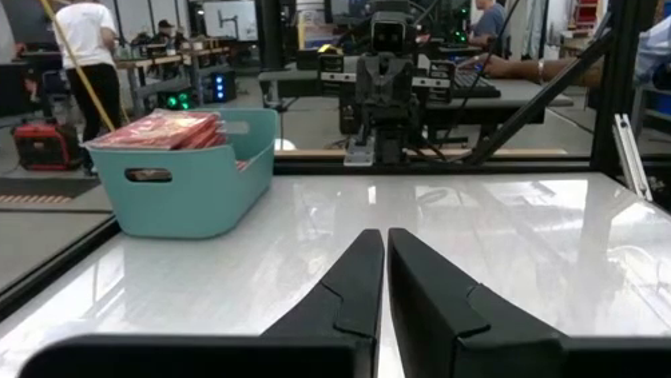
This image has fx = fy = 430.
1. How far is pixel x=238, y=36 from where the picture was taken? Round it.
460 cm
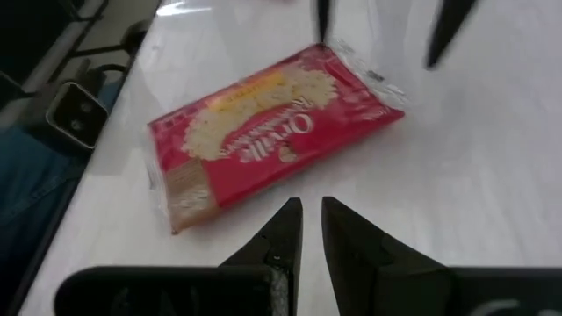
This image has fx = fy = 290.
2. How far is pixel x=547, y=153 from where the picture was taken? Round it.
16 cm
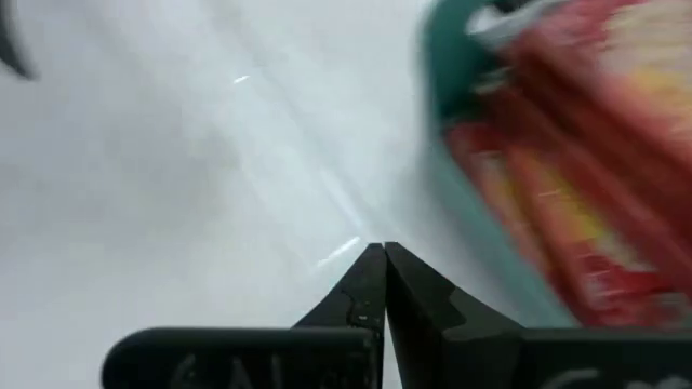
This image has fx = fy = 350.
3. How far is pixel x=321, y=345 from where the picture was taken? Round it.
3 cm
